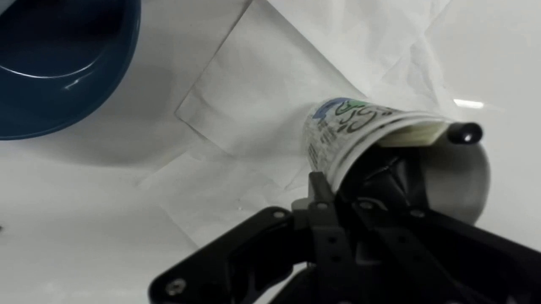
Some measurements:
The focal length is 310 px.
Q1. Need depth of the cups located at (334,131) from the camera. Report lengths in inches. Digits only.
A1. 7.2

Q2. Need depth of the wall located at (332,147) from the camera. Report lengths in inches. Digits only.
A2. 6.6

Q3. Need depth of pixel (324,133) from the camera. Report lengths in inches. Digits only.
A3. 7.7

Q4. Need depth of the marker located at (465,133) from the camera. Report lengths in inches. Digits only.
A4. 5.3

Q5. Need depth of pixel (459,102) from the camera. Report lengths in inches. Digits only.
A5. 11.8

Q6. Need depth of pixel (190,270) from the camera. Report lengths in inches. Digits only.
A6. 3.6

